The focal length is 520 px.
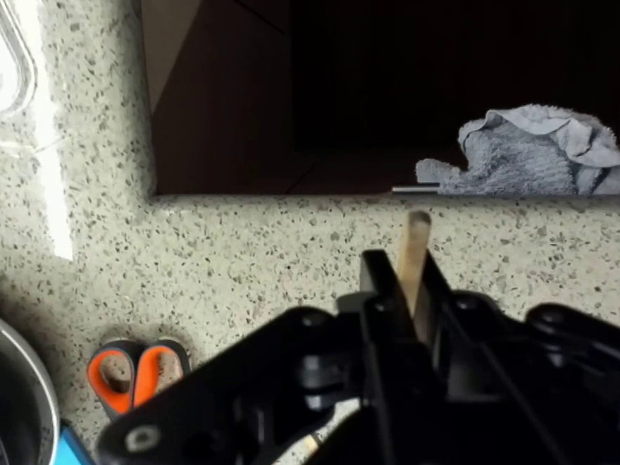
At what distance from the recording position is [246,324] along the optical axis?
0.346 m

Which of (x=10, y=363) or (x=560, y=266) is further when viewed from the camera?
(x=10, y=363)

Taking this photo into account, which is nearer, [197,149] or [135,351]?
[135,351]

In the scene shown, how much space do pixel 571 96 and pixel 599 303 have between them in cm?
87.9

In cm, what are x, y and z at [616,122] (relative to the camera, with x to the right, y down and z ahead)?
(61.7, -22.2, 104.7)

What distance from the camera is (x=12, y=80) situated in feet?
1.068

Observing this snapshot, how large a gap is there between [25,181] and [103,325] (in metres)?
0.110

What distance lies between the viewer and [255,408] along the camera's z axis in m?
0.098

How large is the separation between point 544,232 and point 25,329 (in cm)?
35.6

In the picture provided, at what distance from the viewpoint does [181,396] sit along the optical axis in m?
0.094

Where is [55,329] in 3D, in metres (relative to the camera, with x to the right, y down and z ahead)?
(-0.182, 0.069, 0.367)

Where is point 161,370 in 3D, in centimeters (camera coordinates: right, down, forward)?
(-10.5, 9.8, 36.3)

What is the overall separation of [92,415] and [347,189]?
30.1 cm

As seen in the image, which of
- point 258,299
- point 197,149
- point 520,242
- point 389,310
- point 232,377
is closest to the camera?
point 232,377

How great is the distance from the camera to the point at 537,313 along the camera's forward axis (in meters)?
0.126

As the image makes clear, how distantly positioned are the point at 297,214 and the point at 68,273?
167 mm

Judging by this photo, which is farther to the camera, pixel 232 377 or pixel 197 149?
pixel 197 149

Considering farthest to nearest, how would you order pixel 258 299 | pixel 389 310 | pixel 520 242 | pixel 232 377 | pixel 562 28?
1. pixel 562 28
2. pixel 258 299
3. pixel 520 242
4. pixel 389 310
5. pixel 232 377

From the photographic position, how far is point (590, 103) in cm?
104.7

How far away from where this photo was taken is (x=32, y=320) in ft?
1.207

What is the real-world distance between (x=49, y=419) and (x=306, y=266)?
8.26 inches

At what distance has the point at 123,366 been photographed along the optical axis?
0.366 meters

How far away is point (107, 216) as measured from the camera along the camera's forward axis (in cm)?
34.1
